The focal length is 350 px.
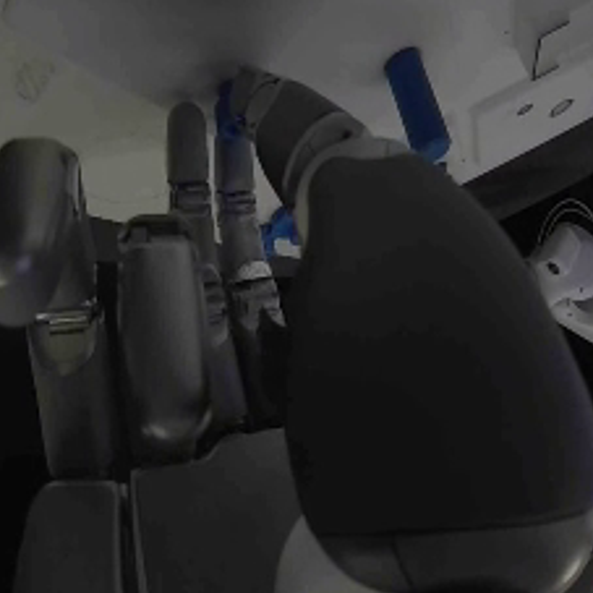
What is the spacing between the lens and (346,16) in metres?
0.098

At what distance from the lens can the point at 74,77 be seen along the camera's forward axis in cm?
9.8

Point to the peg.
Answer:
(421, 97)

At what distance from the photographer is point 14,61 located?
0.269ft

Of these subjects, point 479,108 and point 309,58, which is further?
point 479,108

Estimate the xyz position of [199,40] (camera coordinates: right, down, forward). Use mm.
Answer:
(-30, -60, 91)

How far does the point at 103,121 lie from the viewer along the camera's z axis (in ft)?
0.406

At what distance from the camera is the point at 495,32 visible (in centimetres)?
13.8

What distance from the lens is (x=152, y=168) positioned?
16.6 centimetres

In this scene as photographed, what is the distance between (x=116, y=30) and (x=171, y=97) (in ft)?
0.112

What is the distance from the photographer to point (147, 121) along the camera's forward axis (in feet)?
0.438

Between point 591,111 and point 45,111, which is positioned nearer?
point 45,111

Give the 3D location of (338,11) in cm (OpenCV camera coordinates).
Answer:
(1.3, -7.2, 9.6)

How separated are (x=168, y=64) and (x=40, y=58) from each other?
0.045m

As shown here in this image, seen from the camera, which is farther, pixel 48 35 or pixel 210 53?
pixel 210 53

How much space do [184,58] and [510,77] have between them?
0.643ft

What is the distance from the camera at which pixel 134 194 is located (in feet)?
0.604

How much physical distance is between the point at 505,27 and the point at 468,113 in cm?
7.2
